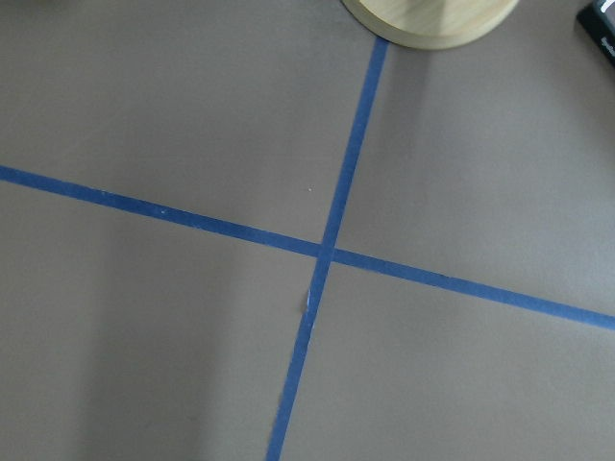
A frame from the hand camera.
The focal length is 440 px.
Tell me the distance from the camera to pixel x=362, y=301. (in metres)
Answer: 0.322 m.
the depth at pixel x=500, y=190 in metres?
Answer: 0.324 m.
Can you measure pixel x=347, y=97 to pixel x=584, y=287 in metres?
Answer: 0.225 m.
